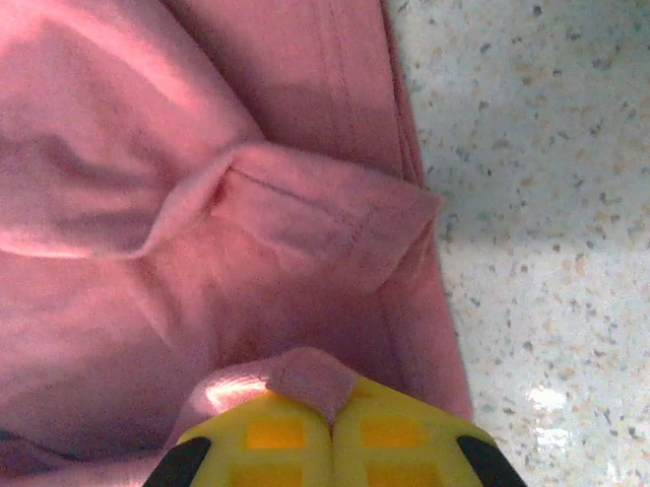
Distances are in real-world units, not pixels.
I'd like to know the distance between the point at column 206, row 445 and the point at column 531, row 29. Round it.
12 centimeters

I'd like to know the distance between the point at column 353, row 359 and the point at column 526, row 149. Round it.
9 centimeters

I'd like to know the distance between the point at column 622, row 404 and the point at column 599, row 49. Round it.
10 centimeters

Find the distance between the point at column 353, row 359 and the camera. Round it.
14 centimeters

